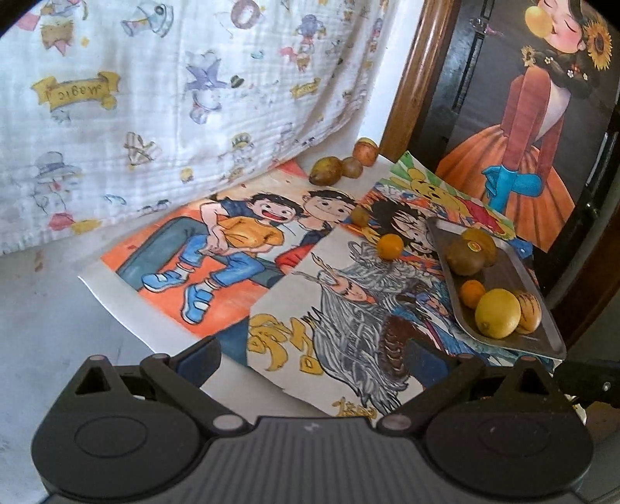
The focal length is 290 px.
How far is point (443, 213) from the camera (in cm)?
52.5
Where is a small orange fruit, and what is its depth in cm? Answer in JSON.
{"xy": [390, 245], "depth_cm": 33.7}
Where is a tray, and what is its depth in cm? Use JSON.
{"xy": [508, 273], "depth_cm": 40.8}
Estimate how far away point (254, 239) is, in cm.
31.1
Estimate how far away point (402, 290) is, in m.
0.306
